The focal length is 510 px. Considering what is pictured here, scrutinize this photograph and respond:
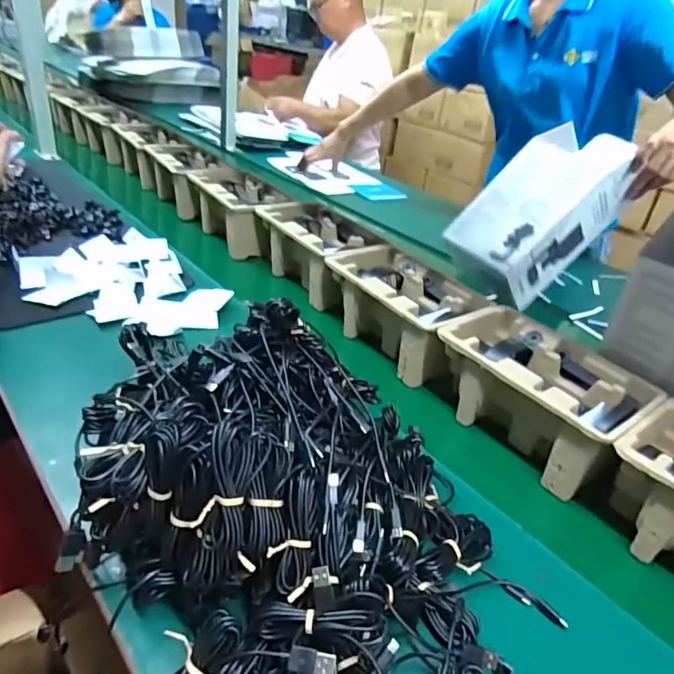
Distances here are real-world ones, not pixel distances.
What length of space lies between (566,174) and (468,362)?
1.324ft

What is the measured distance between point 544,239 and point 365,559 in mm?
590

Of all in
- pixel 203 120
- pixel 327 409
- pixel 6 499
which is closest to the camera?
pixel 327 409

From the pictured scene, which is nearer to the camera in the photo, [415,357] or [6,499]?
[415,357]

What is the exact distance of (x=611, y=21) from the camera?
0.973 metres

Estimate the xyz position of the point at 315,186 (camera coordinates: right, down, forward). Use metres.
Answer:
(-0.061, -0.424, 1.442)

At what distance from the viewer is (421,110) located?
7.119 feet

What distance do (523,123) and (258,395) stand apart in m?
0.966

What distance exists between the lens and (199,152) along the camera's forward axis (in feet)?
3.902

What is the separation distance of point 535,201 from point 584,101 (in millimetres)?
415

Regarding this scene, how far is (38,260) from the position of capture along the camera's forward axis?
0.777 metres

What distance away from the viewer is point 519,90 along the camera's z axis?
3.655ft

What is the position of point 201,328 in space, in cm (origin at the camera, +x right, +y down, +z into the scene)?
(-19.9, -1.2, 74.9)

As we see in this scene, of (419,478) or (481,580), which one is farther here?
(419,478)

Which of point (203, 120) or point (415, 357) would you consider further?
point (203, 120)

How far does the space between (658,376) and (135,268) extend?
76.1 centimetres

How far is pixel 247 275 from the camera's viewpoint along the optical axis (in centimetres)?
100.3

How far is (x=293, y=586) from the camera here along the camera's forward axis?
0.375 m

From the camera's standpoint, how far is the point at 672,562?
0.503m

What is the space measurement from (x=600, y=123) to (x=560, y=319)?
0.477 metres

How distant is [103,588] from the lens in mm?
411

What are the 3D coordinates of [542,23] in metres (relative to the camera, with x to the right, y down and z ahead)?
(0.434, -0.664, 1.083)

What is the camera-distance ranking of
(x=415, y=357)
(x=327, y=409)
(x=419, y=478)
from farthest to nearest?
(x=415, y=357)
(x=419, y=478)
(x=327, y=409)
